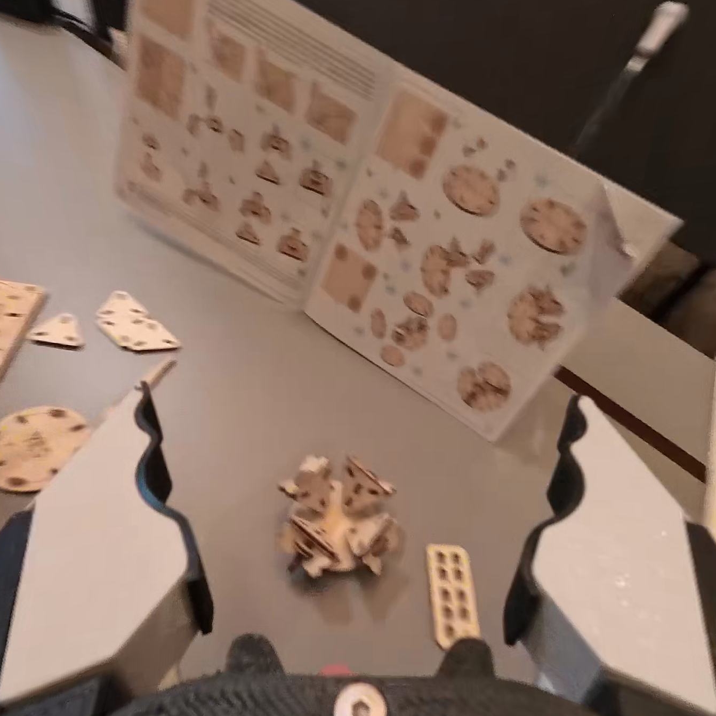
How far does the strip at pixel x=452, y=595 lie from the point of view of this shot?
0.227m.

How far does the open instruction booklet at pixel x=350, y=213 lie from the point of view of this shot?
0.312m.

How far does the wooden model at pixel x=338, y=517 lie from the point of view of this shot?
0.239m.

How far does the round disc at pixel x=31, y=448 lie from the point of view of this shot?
0.231m.

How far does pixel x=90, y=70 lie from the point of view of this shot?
0.521m.

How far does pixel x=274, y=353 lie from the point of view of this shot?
0.319m.

